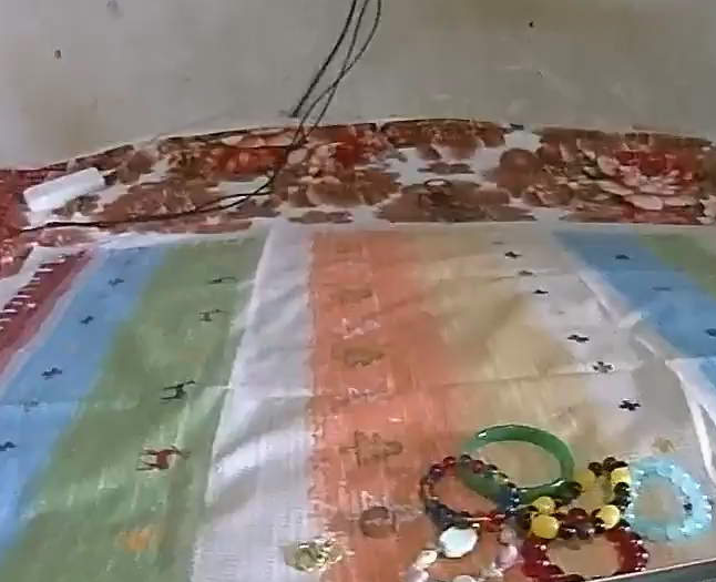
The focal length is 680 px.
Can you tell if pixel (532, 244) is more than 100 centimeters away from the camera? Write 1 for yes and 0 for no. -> 0
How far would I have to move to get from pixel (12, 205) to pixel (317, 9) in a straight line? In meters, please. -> 0.608
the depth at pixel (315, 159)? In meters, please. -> 1.148
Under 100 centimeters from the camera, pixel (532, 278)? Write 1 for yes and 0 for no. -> 1
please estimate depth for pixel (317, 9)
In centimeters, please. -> 114.3
